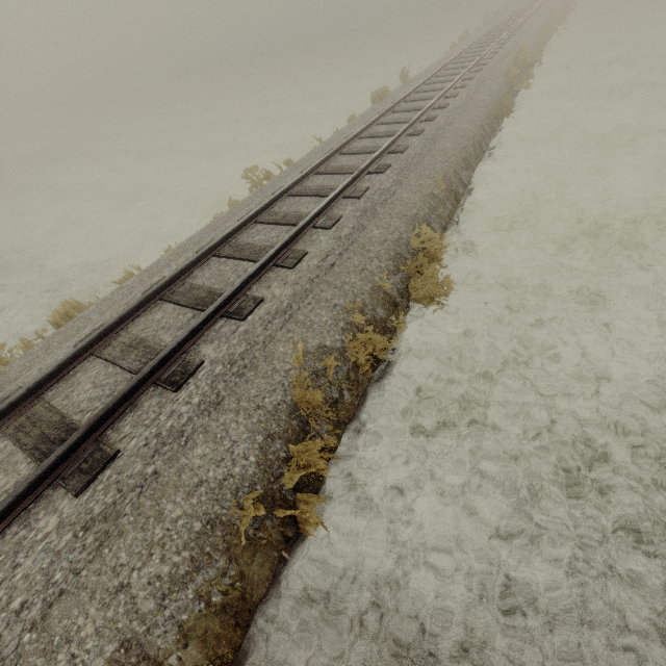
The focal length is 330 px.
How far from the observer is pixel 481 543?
132 inches

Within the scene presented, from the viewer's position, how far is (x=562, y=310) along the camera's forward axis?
5.55m

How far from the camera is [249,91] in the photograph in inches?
1303

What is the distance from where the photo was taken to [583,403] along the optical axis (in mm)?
4285

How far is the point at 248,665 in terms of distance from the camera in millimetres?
2930

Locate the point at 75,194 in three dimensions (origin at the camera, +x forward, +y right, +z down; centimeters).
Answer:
(1631, -1262, -681)

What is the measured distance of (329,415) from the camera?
3904 millimetres

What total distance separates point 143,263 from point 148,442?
23.9 feet

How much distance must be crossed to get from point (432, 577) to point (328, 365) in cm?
252

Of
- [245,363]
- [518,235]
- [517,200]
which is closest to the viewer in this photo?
[245,363]

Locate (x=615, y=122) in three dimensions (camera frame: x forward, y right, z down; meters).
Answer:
(11.31, 9.60, -7.16)

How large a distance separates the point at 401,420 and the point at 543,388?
1.99 meters

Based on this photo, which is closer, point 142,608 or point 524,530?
point 142,608

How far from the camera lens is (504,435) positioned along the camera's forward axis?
414 centimetres

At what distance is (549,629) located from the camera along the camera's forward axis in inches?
111

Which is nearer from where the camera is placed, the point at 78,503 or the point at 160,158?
the point at 78,503

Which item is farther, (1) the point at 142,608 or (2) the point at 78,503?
(2) the point at 78,503

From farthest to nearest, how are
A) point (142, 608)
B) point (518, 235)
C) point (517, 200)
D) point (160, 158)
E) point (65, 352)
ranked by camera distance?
point (160, 158)
point (517, 200)
point (518, 235)
point (65, 352)
point (142, 608)

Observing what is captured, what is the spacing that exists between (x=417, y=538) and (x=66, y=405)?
4.76 metres

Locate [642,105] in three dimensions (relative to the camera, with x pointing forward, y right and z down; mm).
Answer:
(11945, 11105, -8156)

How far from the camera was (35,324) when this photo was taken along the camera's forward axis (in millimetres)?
7910

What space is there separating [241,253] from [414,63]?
30.9 meters
